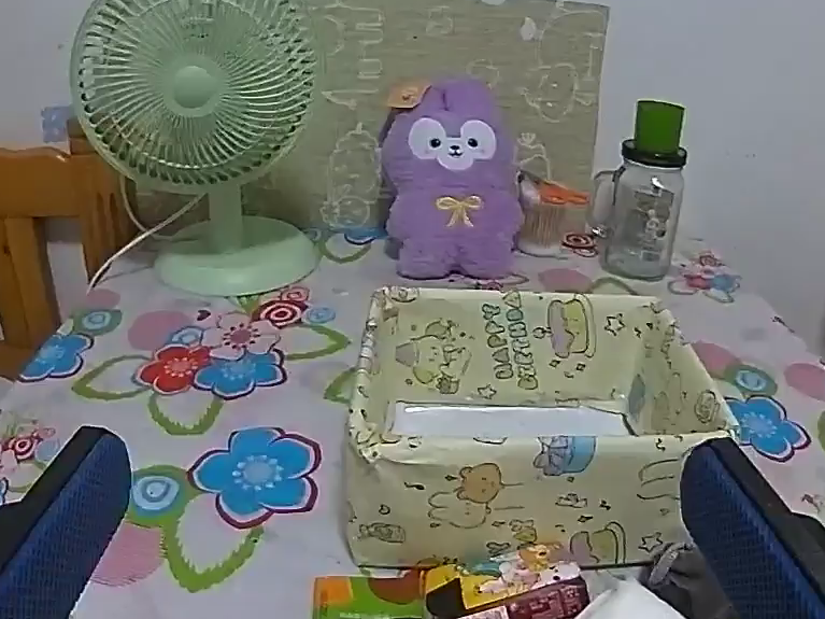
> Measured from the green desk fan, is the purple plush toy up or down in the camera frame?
down
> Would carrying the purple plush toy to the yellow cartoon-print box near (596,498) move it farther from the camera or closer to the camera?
closer
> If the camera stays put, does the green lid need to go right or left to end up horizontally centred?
left
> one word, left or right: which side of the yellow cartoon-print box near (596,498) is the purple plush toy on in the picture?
left
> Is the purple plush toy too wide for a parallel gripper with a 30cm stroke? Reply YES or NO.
NO
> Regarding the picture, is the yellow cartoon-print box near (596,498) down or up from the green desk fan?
down
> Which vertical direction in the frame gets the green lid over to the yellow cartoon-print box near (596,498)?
down
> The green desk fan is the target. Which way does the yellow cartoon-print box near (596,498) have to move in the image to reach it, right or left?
left
